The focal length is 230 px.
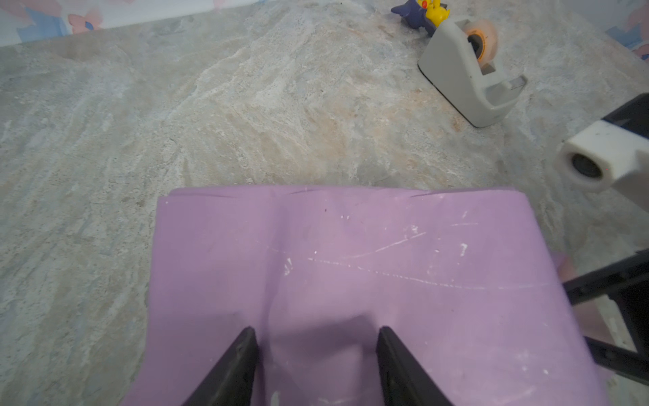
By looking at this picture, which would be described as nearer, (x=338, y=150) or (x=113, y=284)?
(x=113, y=284)

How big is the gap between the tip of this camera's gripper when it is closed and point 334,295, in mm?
18

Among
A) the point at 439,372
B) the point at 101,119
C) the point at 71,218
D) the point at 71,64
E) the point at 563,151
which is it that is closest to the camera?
the point at 439,372

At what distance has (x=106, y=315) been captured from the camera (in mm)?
161

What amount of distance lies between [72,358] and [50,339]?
0.021 metres

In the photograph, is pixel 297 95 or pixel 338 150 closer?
pixel 338 150

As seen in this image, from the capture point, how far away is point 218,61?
0.277 meters

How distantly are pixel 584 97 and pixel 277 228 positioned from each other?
45.5cm

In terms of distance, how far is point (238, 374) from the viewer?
0.073 m

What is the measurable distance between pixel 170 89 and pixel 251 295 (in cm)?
25.9

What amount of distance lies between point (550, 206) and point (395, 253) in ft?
0.769

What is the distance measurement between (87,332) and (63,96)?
0.758 ft

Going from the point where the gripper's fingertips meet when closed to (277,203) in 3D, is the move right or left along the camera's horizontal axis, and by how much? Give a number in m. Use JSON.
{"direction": "left", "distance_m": 0.021}

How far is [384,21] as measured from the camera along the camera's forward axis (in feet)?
1.121

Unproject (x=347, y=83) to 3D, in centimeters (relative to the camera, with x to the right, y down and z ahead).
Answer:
(3.4, -14.4, 28.1)

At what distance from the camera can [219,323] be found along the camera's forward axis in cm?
9.5

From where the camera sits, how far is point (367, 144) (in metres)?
0.244

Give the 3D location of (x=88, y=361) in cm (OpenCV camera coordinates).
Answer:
(-15.2, 9.4, 14.9)

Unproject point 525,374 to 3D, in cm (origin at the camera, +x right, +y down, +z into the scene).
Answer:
(8.2, 6.2, 9.0)

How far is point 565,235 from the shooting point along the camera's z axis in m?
0.219

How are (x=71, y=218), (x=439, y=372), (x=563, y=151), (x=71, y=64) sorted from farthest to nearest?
(x=71, y=64) > (x=71, y=218) > (x=563, y=151) > (x=439, y=372)

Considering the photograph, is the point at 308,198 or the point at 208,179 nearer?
the point at 308,198

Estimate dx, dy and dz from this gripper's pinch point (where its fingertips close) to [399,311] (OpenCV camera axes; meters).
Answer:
(0.036, -0.008, 0.006)

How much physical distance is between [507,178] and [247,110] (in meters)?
0.289

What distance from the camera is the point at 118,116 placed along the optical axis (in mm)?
232

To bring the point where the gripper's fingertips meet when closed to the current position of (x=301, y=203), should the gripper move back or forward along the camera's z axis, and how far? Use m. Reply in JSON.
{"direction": "forward", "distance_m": 0.023}

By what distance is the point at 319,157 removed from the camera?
23.2 cm
